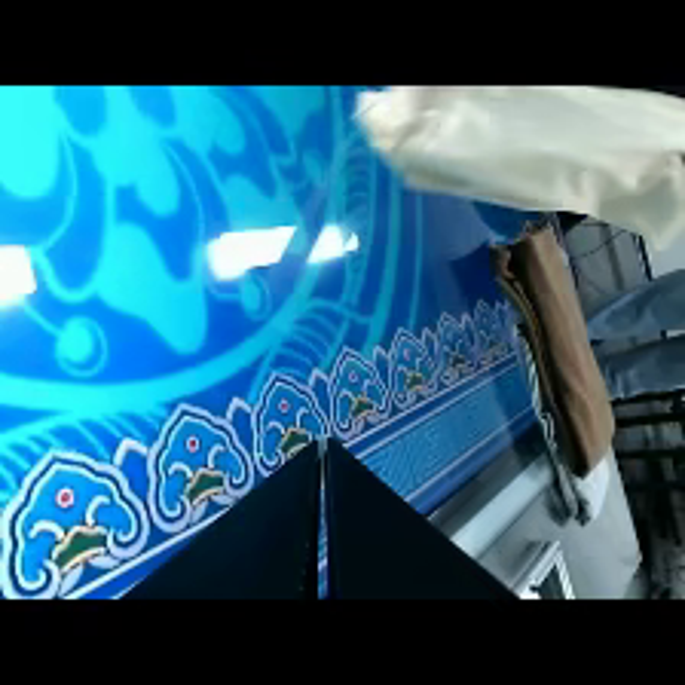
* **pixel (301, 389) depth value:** 59.5 cm
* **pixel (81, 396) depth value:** 43.2 cm
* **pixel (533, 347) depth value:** 92.0 cm
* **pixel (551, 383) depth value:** 93.2 cm
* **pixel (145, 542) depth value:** 45.0 cm
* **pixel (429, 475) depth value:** 73.2 cm
